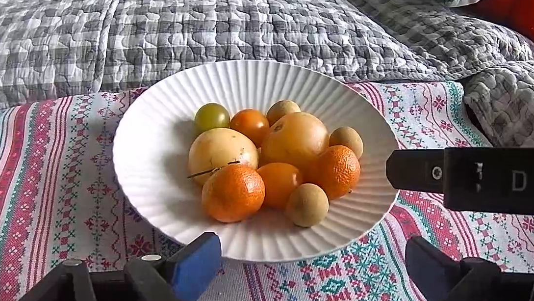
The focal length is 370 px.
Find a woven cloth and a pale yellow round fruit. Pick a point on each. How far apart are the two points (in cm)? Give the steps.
Woven cloth: pixel (30, 174), depth: about 23.1 cm
Pale yellow round fruit: pixel (221, 151), depth: about 23.5 cm
Offset across the image: about 17.0 cm
Depth offset = 23.5 - 23.1 = 0.4 cm
Straight-line distance = sqrt(offset across the image^2 + depth offset^2) = sqrt(17.0^2 + 0.4^2) = 17.0 cm
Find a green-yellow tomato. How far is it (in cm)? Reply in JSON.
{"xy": [212, 117], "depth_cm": 26.8}
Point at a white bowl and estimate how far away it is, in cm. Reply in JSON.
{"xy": [158, 114], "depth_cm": 27.0}
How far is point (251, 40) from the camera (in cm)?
36.3
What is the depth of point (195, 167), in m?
0.236
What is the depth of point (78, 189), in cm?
22.8
